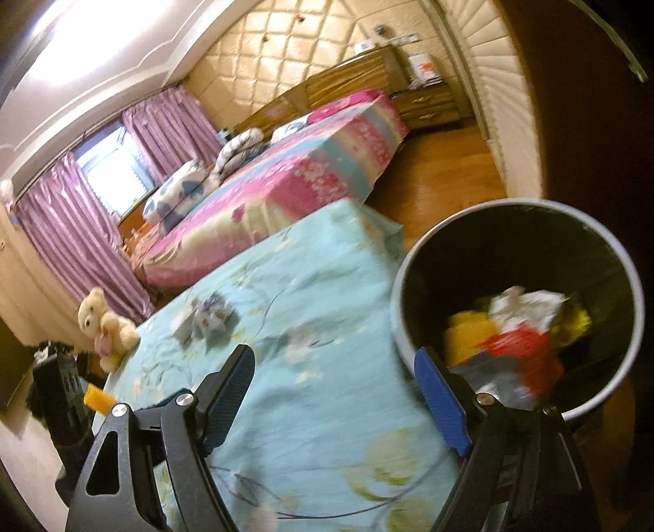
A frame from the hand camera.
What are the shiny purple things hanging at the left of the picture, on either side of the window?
They are curtains.
Depth estimate for the spot at pixel (265, 432), please. Tell me briefly.
About 17.6 centimetres.
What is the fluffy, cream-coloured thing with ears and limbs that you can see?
It is a teddy bear.
Check whether the distance from the camera to the spot at pixel (172, 118) exceeds 390 centimetres. True or false?
False.
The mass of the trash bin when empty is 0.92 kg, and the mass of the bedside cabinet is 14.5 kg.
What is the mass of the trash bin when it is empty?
The empty trash bin has a mass of 0.92 kg.
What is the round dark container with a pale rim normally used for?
It is normally used for collecting rubbish.
Would the wooden floor at (446, 176) be farther from the viewpoint than the spot at (519, 307)? True or false?
True.
I need to know which is nearer the camera, the spot at pixel (254, 166) or the spot at pixel (290, 75). Tell me briefly.
The spot at pixel (254, 166), I think.
